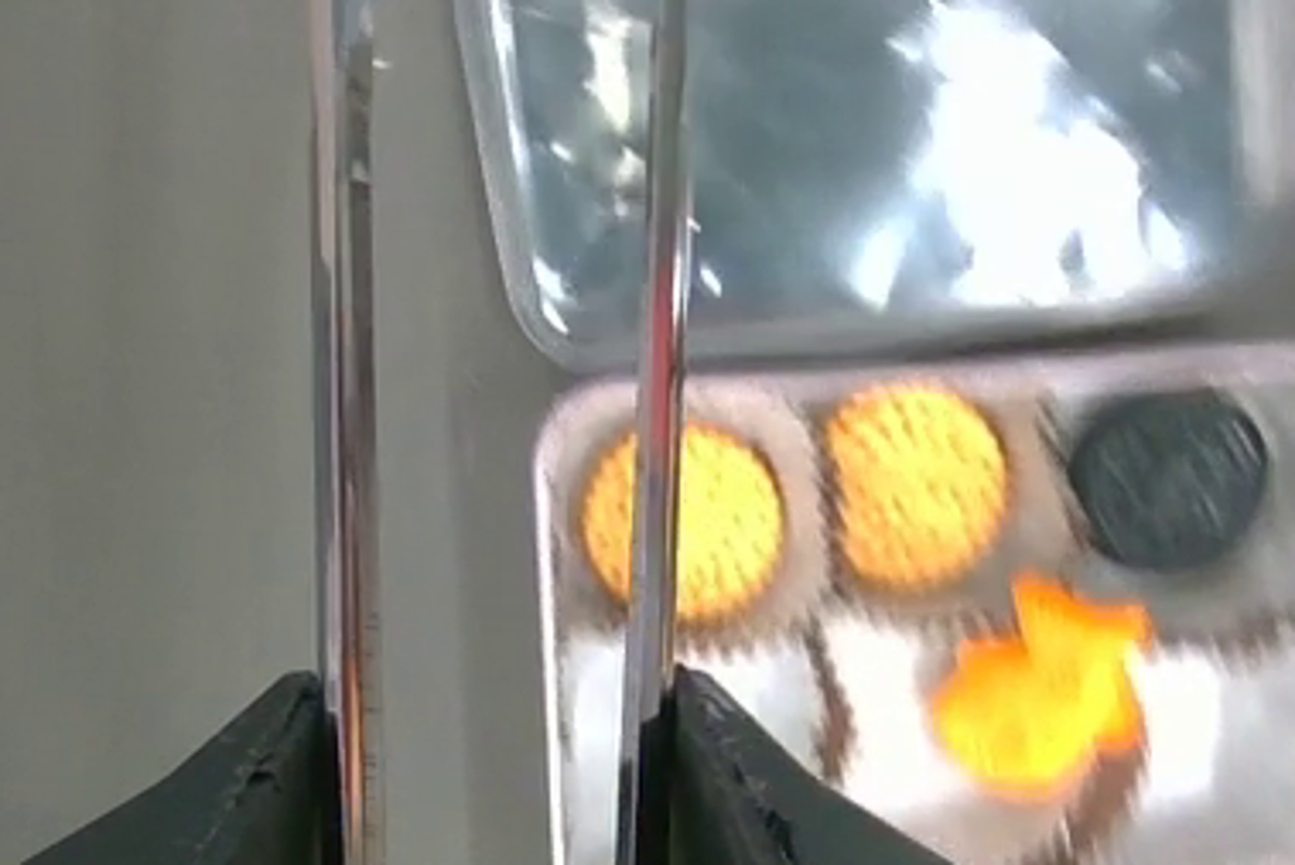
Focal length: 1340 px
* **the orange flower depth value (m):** 0.302
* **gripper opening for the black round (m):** 0.046
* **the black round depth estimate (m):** 0.309
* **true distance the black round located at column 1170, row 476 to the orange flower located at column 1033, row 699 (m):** 0.062
